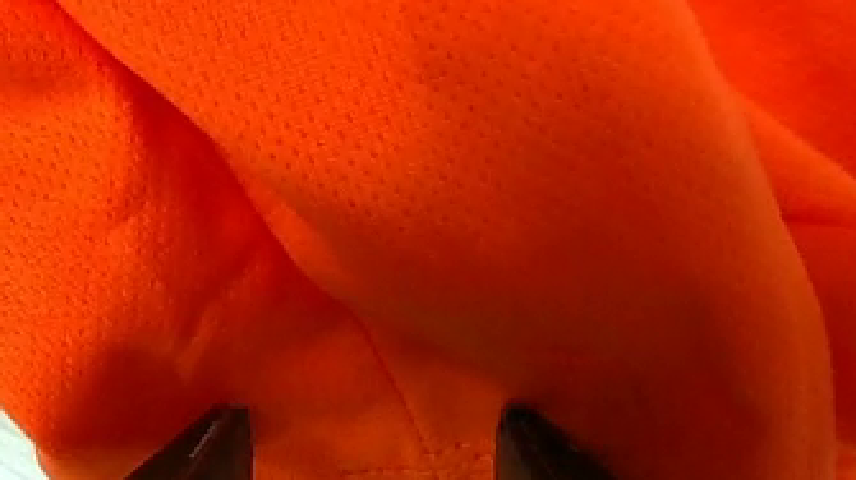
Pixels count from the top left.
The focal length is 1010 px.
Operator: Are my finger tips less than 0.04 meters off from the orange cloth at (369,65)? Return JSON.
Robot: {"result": false}
